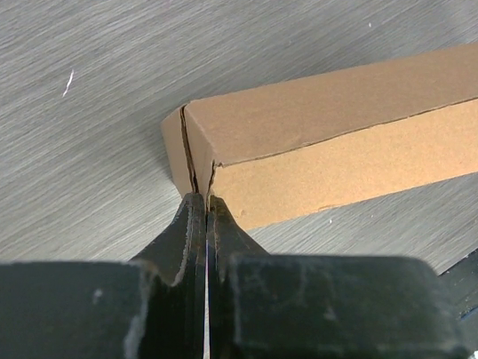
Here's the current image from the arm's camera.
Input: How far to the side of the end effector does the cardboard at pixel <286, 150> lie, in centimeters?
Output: 3.5 centimeters to the right.
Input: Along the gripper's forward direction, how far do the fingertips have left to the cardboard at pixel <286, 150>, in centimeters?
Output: It's 1.8 centimeters.
